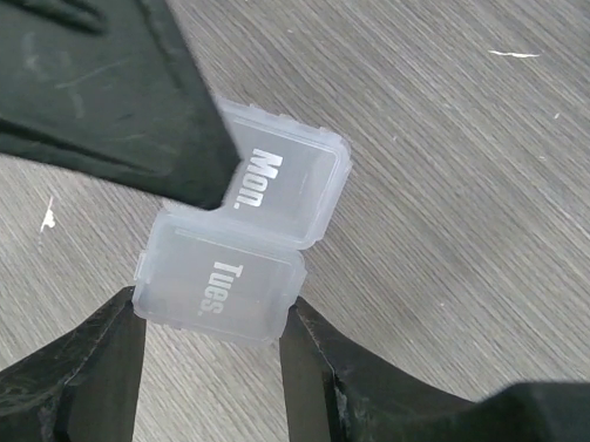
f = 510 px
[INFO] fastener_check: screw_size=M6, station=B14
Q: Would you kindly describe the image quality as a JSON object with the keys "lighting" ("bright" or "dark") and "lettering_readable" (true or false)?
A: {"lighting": "bright", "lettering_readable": true}
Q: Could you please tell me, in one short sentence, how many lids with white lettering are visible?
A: There are two lids with white lettering.
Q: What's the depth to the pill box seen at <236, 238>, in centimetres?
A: From where the picture was taken, the pill box seen at <236, 238> is about 11.8 cm away.
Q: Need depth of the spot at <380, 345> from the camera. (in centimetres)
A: Along the camera's viewing axis, the spot at <380, 345> is 28.4 cm out.
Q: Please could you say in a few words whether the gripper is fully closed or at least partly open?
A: At least partly open.
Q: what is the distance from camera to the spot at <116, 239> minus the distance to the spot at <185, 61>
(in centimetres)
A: From the camera, the spot at <116, 239> is more distant than the spot at <185, 61> by 21.6 cm.
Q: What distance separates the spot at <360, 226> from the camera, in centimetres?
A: Looking through the camera, the spot at <360, 226> is about 29.6 cm away.
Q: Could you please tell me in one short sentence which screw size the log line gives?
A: The log line gives the screw size as M6.
